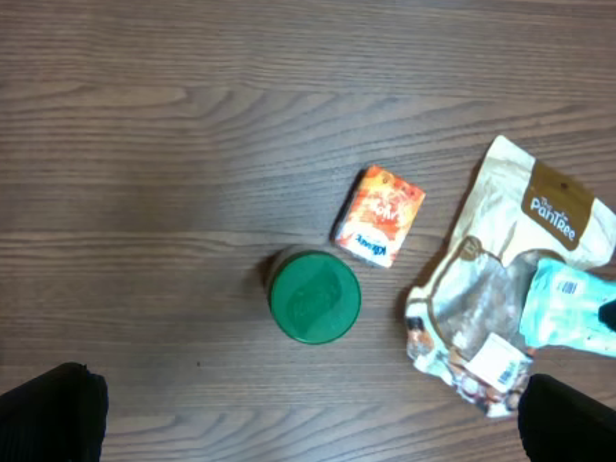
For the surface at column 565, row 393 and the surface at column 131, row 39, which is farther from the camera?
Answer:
The surface at column 131, row 39
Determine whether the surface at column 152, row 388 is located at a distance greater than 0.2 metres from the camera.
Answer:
Yes
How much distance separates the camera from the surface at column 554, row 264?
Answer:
0.40 metres
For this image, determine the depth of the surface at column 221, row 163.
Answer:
0.39 metres
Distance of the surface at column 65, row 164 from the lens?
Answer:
0.37 metres
